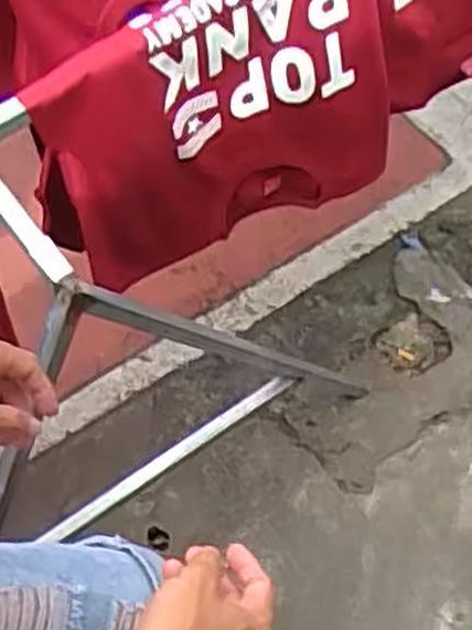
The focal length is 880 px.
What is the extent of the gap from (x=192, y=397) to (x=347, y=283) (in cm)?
33.3

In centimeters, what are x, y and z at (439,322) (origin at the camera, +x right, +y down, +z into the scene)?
(34.3, 1.4, 147.6)

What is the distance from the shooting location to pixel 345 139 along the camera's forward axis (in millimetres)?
1095

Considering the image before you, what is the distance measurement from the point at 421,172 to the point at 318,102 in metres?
0.630

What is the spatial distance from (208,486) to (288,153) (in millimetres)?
546

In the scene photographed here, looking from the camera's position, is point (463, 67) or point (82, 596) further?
point (463, 67)

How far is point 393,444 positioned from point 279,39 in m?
0.690

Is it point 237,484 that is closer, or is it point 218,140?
point 218,140

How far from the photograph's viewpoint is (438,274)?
4.998 ft

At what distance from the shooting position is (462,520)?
1344 mm

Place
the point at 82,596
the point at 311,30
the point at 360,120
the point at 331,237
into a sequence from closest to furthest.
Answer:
the point at 82,596 < the point at 311,30 < the point at 360,120 < the point at 331,237

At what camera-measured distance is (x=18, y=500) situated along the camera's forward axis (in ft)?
4.423

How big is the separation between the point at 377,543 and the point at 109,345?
53.6 centimetres

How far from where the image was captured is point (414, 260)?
1.528 metres

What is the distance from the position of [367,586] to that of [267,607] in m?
0.838

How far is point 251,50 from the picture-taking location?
0.940 metres

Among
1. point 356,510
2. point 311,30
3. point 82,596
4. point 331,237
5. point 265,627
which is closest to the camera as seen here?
point 265,627

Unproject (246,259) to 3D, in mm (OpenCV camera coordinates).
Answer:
(19, -97, 1579)

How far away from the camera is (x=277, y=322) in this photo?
1.501 m

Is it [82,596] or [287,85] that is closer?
[82,596]

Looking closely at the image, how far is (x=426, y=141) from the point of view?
1.627 meters

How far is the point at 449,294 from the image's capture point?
150.6 centimetres

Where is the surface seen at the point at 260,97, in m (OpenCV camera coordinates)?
(0.028, -0.239, 0.995)
